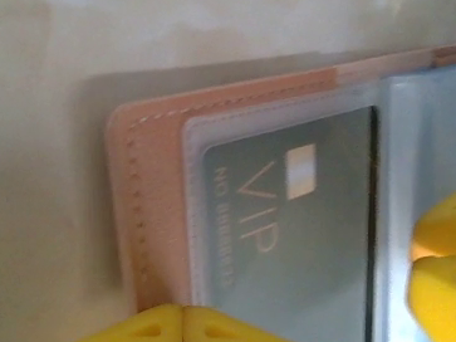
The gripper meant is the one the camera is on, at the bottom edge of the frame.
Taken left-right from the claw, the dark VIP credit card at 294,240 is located 2.5 cm right.
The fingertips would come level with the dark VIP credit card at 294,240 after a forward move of 2.2 cm.
